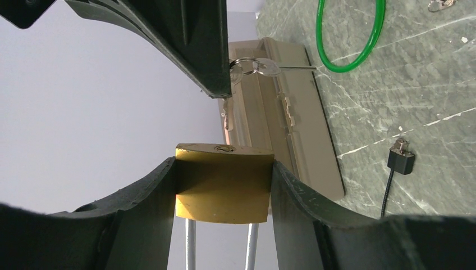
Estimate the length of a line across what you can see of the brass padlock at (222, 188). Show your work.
True size: about 4.7 cm
Endpoints: (221, 223), (225, 145)
Size in the image = sqrt((225 - 221)^2 + (223 - 145)^2) = 78 px
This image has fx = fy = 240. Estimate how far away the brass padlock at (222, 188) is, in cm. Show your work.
Distance from the camera = focal length * true size / size in the image = 240 * 4.7 / 78 = 14.5 cm
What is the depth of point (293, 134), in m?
0.521
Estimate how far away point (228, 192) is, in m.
0.140
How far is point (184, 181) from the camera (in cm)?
13.9
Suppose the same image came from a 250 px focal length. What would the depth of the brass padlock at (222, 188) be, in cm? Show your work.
Distance from the camera = focal length * true size / size in the image = 250 * 4.7 / 78 = 15.1 cm
